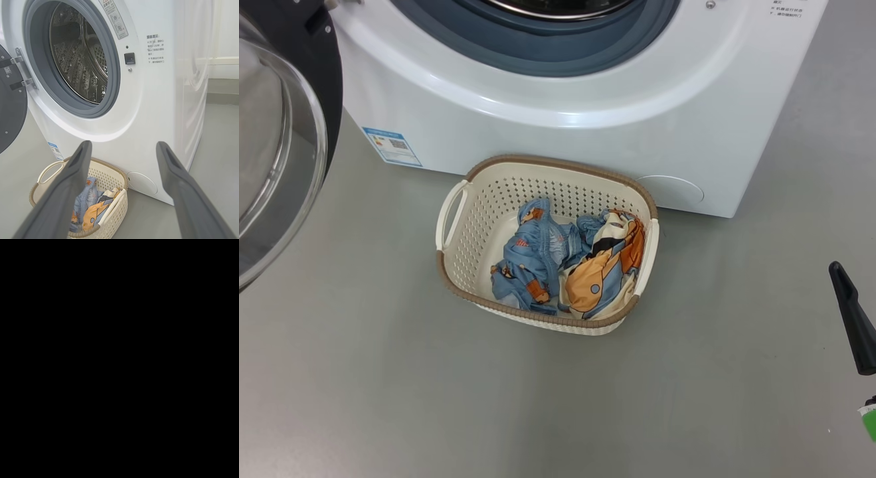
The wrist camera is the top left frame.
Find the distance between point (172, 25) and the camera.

Around 23.8 centimeters.

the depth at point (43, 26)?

About 45.7 centimeters from the camera.

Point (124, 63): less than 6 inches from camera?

No

